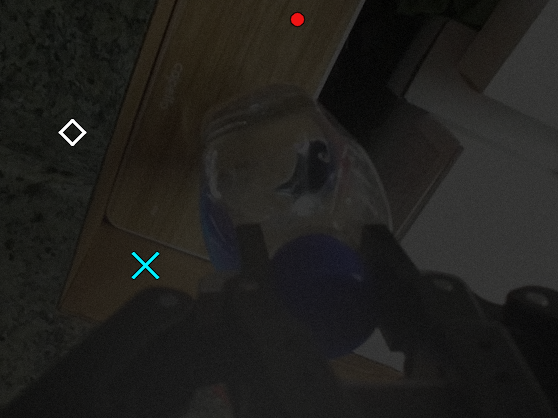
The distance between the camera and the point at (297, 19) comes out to 30.7 cm.
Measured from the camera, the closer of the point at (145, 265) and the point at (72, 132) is the point at (145, 265).
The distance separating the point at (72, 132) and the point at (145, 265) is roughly 21.9 cm.
